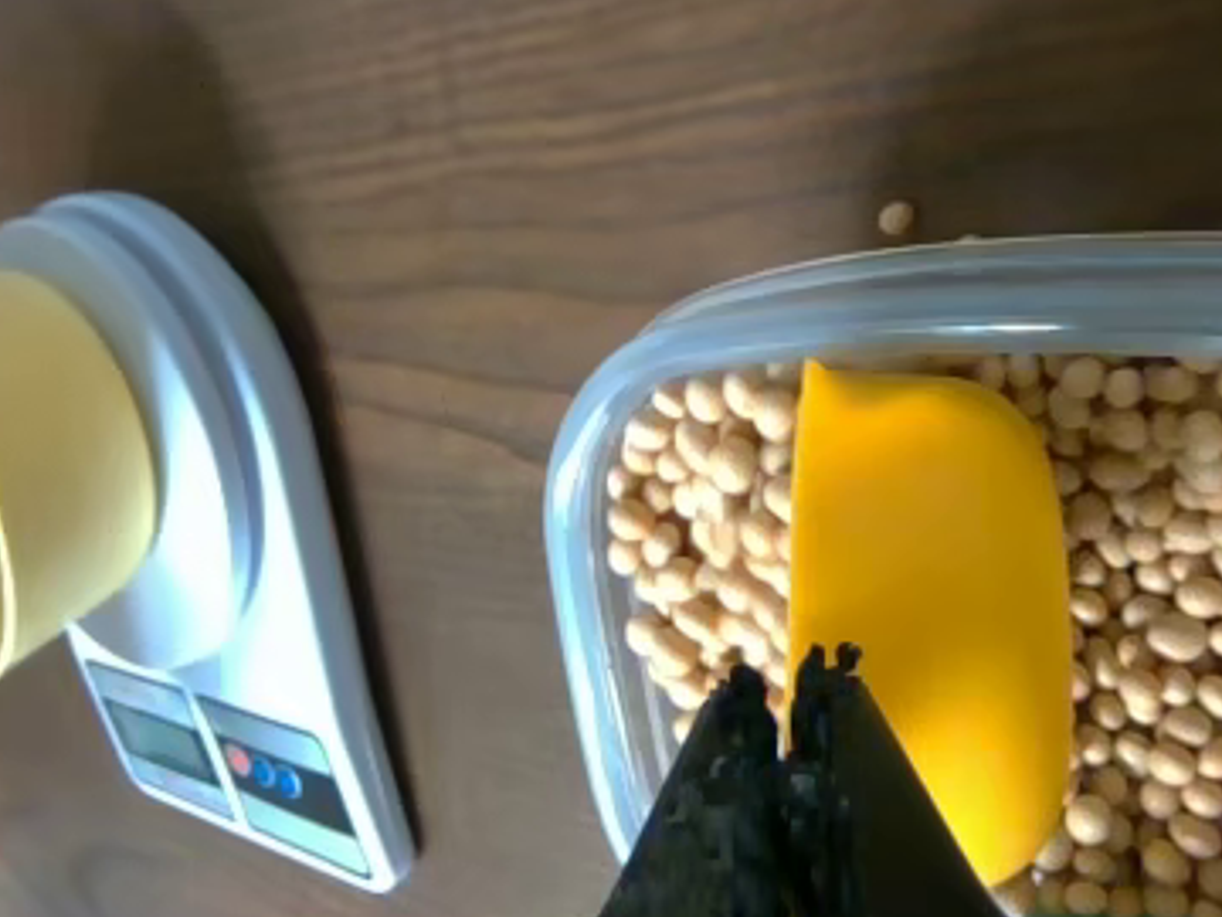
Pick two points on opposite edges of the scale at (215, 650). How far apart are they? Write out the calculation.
Real size ≈ 22.0 cm
Edge pixels: (105, 195), (268, 847)
Size in the image = √((268 - 105)² + (847 - 195)²) = 672 px
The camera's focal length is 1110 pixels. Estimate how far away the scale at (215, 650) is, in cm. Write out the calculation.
Distance = focal length · real size / size in the image = 1110 · 22.0 / 672 = 36.3 cm
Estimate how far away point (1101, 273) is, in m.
0.123
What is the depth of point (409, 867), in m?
0.355
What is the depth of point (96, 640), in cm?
35.7
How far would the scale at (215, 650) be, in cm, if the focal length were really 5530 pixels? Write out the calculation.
Distance = focal length · real size / size in the image = 5530 · 22.0 / 672 = 181.0 cm
